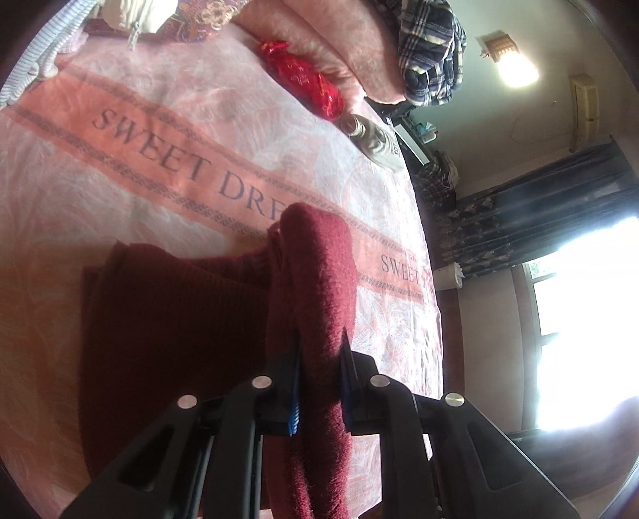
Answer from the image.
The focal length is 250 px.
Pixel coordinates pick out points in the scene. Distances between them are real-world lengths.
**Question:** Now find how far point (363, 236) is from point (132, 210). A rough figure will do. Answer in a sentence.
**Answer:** The vector from point (132, 210) to point (363, 236) has a length of 41 cm.

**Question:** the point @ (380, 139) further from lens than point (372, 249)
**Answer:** yes

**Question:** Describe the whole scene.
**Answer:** The view is tilted sideways in a bedroom, with a black gripper at a dark red cloth on a pink bed sheet. Pillows, a shiny red packet and other fabrics lie toward the far side of the bed. Beyond it are a bright window with dark curtains and a lit ceiling lamp.

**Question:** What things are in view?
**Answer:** A dark red cloth, black gripper jaws, a bed with a pink sheet, pillows, a shiny red packet, a plaid cloth, a window, dark curtains and a ceiling light are in view.

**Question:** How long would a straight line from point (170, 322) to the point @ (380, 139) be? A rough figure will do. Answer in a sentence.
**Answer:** The distance separating point (170, 322) and the point @ (380, 139) is roughly 69 cm.

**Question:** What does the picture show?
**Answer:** A black two-jawed gripper is at a folded dark red cloth on a bed with a pink printed sheet.

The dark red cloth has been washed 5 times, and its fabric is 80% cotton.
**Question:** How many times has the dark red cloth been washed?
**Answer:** The dark red cloth has been washed 5 times.

